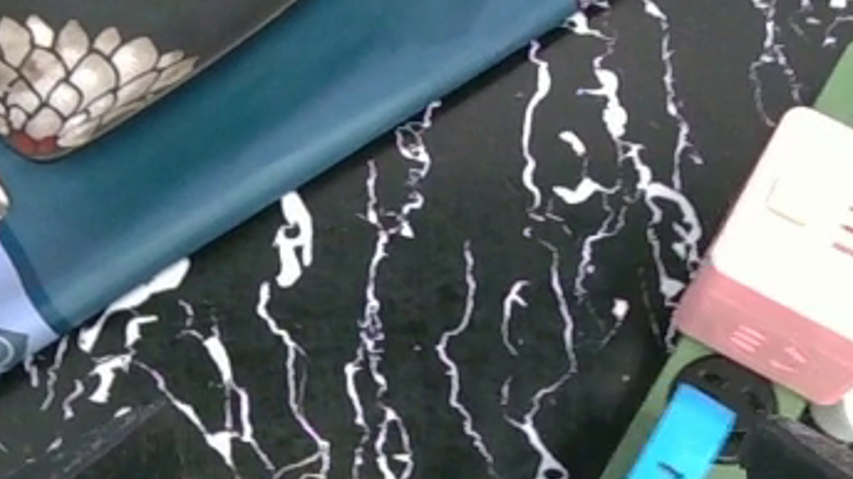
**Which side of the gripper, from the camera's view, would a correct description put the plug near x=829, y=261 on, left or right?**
Right.

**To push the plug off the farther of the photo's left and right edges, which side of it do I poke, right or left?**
Right.

